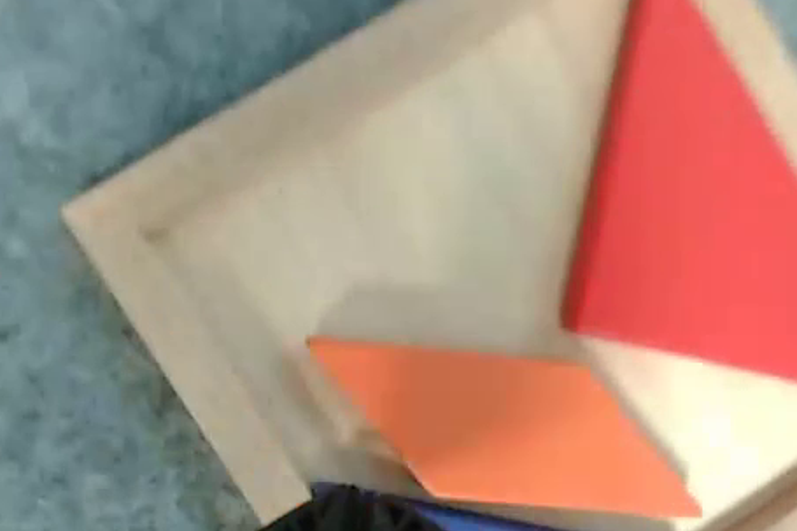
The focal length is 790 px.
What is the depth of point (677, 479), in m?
0.138
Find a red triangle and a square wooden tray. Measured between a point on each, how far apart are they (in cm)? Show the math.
Red triangle: at (712, 258), depth ≈ 13.7 cm
Square wooden tray: at (391, 191), depth ≈ 13.9 cm
Difference in the image plane ≈ 5.7 cm
Depth difference = 13.9 - 13.7 = 0.2 cm
Distance = sqrt(difference in the image plane^2 + depth difference^2) = sqrt(5.7^2 + 0.2^2) = 5.7 cm
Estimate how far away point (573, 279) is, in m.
0.139
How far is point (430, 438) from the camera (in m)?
0.134
